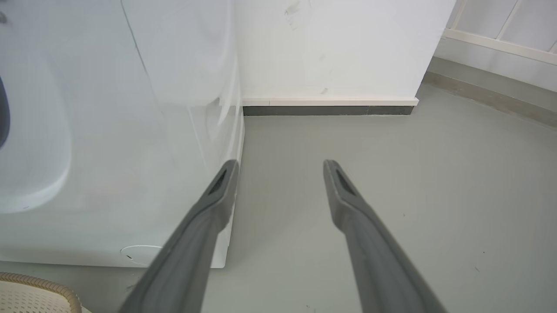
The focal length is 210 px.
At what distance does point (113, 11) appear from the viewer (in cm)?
12.5

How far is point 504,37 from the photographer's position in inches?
37.95

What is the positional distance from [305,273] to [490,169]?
2.235ft

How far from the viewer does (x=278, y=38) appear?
692 mm

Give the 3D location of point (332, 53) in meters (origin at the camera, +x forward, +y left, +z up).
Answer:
(0.720, -0.188, 0.343)

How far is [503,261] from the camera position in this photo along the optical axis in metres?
0.441

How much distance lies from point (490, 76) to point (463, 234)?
1.036 metres

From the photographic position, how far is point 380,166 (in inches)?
25.85

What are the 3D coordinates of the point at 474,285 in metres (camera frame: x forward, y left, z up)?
(0.408, -0.400, -0.266)

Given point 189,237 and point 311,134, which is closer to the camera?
point 189,237

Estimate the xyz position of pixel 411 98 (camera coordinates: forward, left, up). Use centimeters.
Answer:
(82.5, -52.7, 22.2)

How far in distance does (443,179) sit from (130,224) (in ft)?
2.522

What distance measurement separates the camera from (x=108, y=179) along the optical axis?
22.7 cm

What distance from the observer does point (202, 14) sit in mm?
298

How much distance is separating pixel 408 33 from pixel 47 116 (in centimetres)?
88.1

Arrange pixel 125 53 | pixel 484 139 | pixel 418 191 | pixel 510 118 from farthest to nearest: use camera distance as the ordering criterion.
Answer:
pixel 510 118 > pixel 484 139 > pixel 418 191 > pixel 125 53

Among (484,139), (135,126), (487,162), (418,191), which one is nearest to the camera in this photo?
(135,126)

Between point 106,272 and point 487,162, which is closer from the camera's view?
point 106,272

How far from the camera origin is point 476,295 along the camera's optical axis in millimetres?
396

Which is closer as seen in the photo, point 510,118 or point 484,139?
point 484,139

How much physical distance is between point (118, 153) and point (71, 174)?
73mm

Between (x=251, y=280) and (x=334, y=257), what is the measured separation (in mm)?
181

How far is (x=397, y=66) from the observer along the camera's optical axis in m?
0.746
